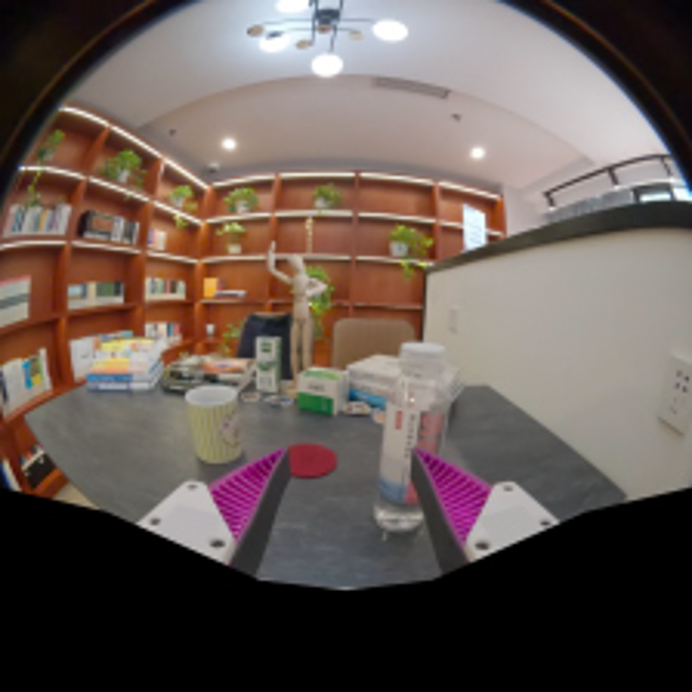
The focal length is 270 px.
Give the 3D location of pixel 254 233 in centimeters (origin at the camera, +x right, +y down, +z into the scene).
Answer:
(-95.2, -114.0, 248.7)

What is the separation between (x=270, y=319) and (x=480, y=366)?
93.1cm

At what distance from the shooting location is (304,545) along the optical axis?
207 millimetres

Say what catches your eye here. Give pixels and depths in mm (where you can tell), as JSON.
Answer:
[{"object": "pale label", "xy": [406, 434], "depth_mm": 206}, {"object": "pale green mug", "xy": [217, 421], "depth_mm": 316}, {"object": "white partition", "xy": [573, 341], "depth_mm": 374}, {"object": "small round red coaster", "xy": [310, 461], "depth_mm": 360}, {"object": "grey bench", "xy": [125, 449]}]

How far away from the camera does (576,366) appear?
361 millimetres

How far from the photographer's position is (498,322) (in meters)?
0.687

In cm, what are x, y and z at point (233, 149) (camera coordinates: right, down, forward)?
(-108.2, -183.9, 186.2)

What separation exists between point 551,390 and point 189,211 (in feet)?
9.350

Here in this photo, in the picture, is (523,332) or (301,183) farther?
(301,183)

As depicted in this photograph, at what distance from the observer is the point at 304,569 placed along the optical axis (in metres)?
0.174

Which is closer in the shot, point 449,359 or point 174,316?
point 449,359

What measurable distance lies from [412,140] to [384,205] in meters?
0.789

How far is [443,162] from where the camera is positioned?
204.3 centimetres

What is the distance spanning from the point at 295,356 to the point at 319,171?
237.1 cm

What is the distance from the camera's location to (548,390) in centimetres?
44.6

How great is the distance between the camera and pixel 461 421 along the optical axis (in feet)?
1.637

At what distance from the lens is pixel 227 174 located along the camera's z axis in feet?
7.310

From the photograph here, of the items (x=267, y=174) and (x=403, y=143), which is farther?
(x=267, y=174)
